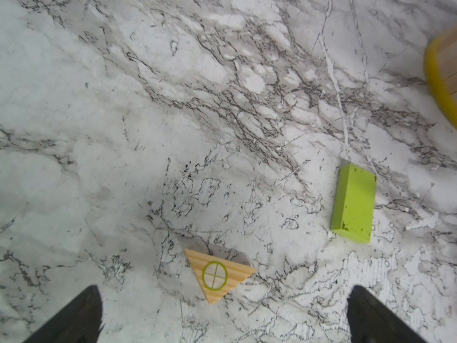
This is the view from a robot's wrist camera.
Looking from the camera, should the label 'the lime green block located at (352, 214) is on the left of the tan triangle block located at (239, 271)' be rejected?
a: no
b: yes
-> b: yes
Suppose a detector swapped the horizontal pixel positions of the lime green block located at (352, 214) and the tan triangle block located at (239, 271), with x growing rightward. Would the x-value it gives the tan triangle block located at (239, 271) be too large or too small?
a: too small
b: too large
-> b: too large
